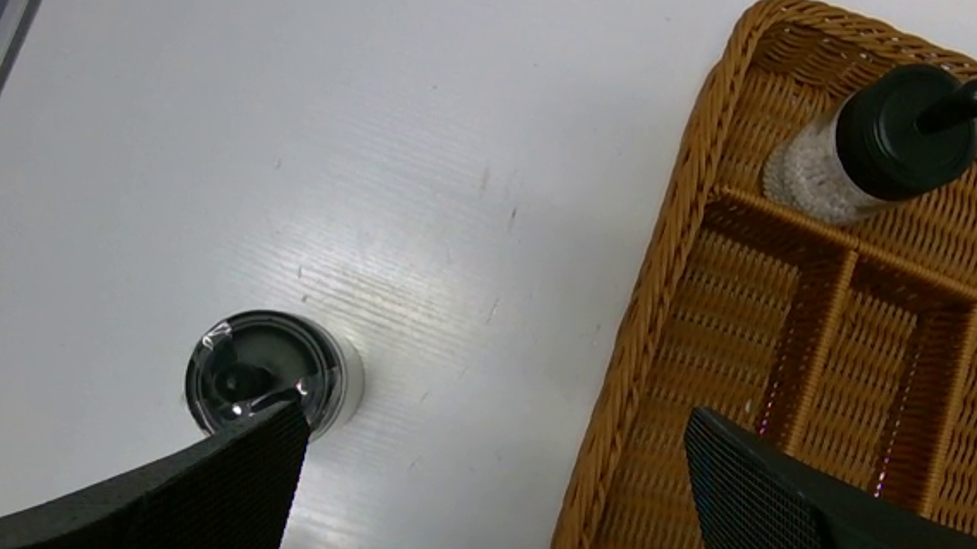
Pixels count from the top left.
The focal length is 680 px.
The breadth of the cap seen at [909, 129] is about 6.4 centimeters.
